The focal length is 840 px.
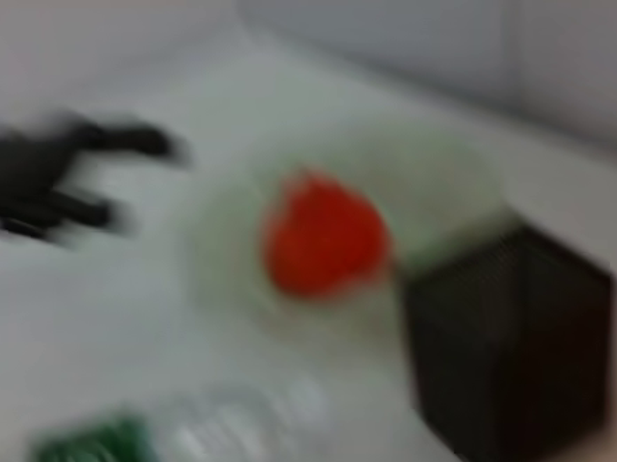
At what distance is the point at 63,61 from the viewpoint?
91.6cm

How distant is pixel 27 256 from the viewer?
0.703 metres

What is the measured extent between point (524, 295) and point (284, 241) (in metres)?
0.203

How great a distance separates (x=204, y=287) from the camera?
612mm

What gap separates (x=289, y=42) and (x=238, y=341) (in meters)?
0.505

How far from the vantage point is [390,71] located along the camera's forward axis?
0.837 m

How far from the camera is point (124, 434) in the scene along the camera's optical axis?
43.9cm

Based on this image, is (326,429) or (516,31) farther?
(516,31)

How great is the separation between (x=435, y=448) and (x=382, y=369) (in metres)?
0.070

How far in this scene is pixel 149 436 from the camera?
45.5 centimetres

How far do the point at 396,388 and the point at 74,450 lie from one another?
7.13 inches

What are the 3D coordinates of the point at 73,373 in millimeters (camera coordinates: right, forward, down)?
(-157, 556, 95)

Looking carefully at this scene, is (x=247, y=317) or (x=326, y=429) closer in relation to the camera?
(x=326, y=429)

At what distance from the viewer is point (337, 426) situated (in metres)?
0.470

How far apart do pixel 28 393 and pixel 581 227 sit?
0.386 metres

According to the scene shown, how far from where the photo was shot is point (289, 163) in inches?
25.16

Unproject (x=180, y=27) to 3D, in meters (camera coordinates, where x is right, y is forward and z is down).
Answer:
(-0.148, 0.980, -0.235)

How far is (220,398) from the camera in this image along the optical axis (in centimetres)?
50.7

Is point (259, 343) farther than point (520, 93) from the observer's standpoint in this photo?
No

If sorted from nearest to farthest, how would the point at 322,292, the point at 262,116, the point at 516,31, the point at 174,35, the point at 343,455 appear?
the point at 343,455 < the point at 322,292 < the point at 516,31 < the point at 262,116 < the point at 174,35

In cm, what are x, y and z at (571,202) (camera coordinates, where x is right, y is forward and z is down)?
(18.7, 60.8, -2.0)

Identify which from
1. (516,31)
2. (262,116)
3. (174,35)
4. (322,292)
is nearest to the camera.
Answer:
(322,292)

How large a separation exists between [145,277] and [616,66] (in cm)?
37.6
